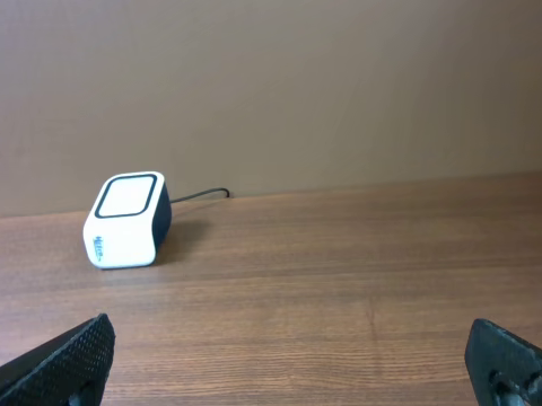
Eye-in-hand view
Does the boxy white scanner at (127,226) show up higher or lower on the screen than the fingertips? higher
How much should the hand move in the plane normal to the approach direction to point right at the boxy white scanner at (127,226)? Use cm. left by 21 centimeters, down by 15 centimeters
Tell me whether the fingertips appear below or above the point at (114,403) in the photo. above
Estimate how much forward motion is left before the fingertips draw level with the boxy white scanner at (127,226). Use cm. roughly 33 centimeters
